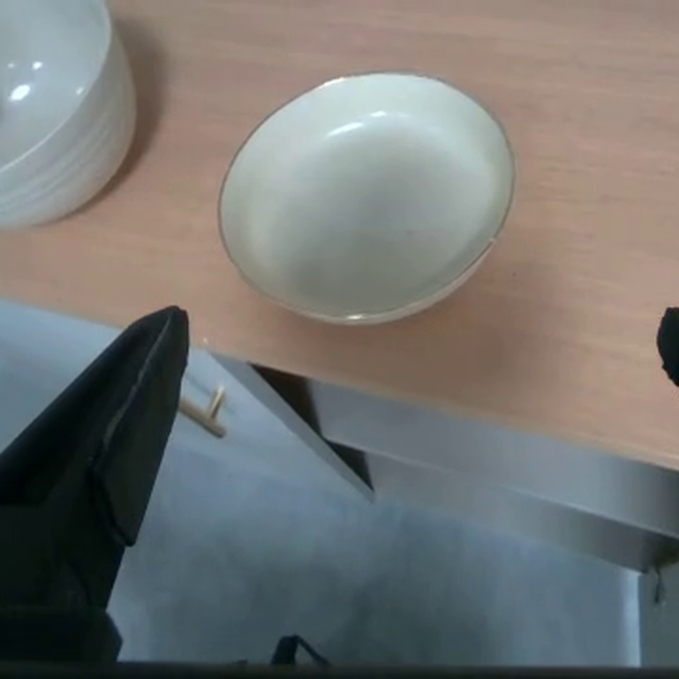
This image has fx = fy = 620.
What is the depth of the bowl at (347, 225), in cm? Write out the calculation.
Actual size ≈ 13.7 cm
Edge pixels: (296, 310), (437, 80)
Size in the image = √((437 − 296)² + (310 − 80)²) = 270 px
Distance from the camera = focal length × actual size ÷ size in the image = 620 × 13.7 ÷ 270 = 31.5 cm
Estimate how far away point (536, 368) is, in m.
0.266
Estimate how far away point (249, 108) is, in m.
0.365
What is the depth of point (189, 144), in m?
0.358
